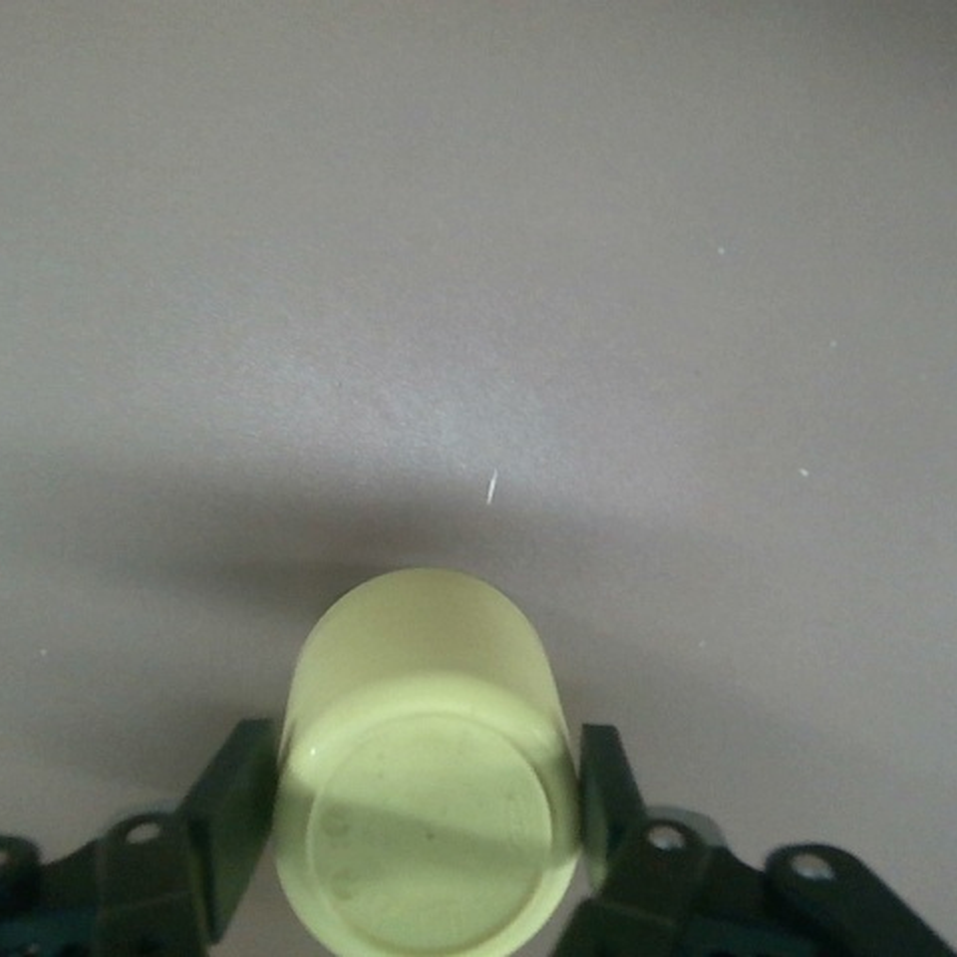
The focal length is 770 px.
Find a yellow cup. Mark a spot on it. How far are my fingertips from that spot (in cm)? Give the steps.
Where the fingertips would meet: pixel (432, 762), depth ≈ 16.4 cm
Yellow cup: pixel (427, 828), depth ≈ 13.5 cm
Forward = object depth - fingertip depth = 13.5 - 16.4 = -2.9 cm
Right of the fingertips ≈ 0.1 cm
Down from the fingertips ≈ 0.1 cm
Total distance = sqrt(forward^2 + right^2 + down^2) = sqrt((-2.9)^2 + 0.1^2 + 0.1^2) = 2.9 cm
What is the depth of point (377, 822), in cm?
13.4
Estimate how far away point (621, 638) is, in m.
0.225
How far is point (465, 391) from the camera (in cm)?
22.1
